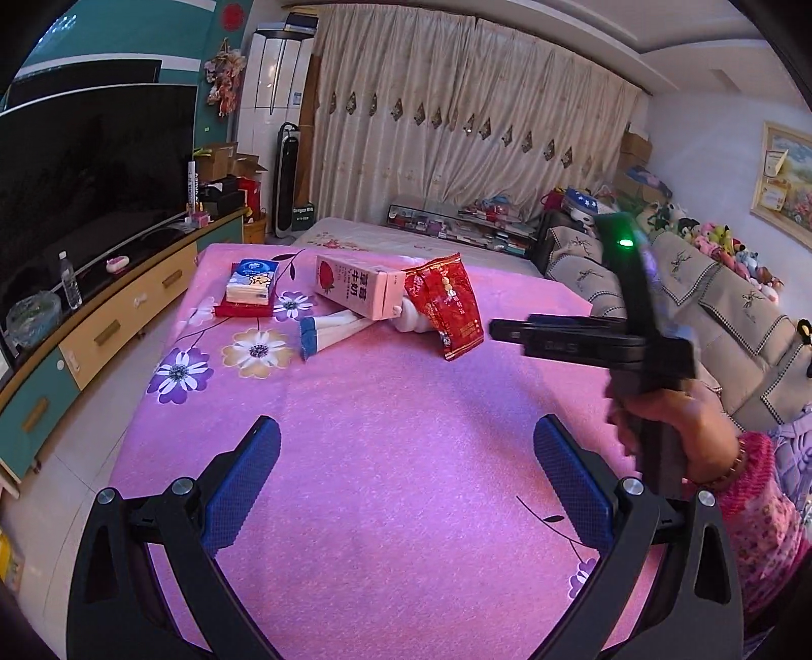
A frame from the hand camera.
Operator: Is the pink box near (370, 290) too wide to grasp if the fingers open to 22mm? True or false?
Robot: True
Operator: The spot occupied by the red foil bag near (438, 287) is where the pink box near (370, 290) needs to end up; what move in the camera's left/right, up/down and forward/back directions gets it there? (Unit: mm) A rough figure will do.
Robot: 71mm right / 8mm up / 33mm forward
